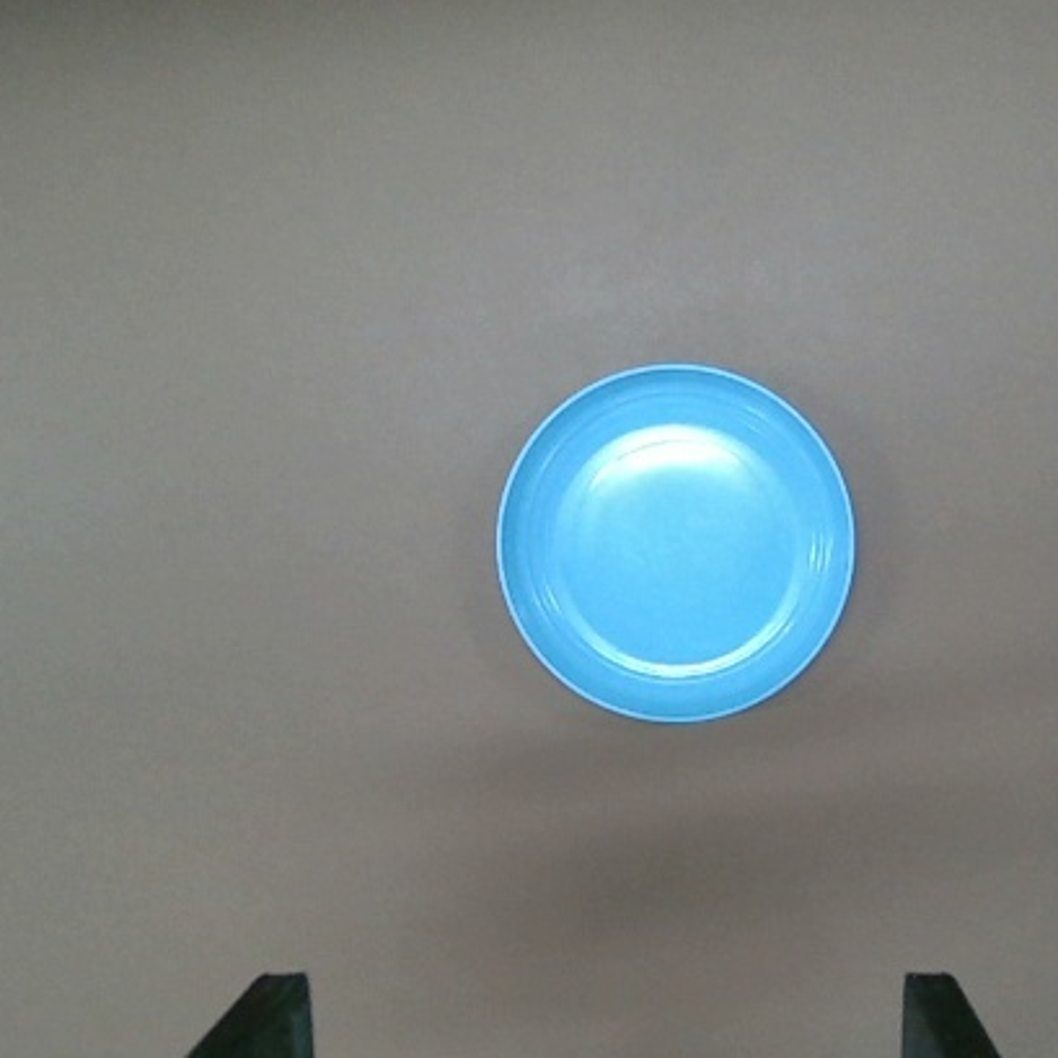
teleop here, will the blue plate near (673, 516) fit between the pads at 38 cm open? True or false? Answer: True.
